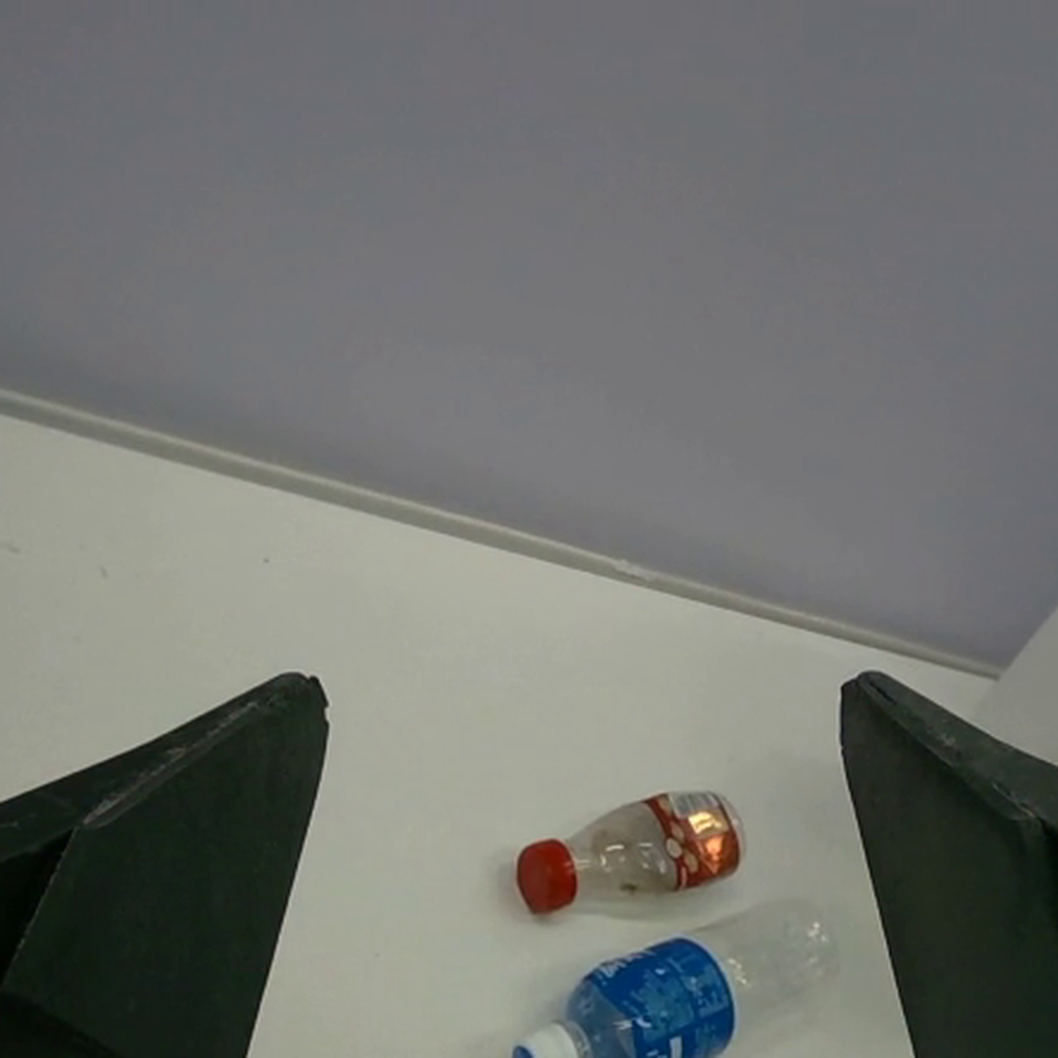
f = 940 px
(1) I'm curious, is the red-labelled bottle at pixel column 668, row 844 wider than 10 centimetres?
A) Yes
B) No
Solution: B) No
(2) In the image, to move the red-labelled bottle at pixel column 668, row 844 to the blue-labelled bottle at pixel column 651, row 1013, is the direction down or up?
A) up
B) down
Solution: B) down
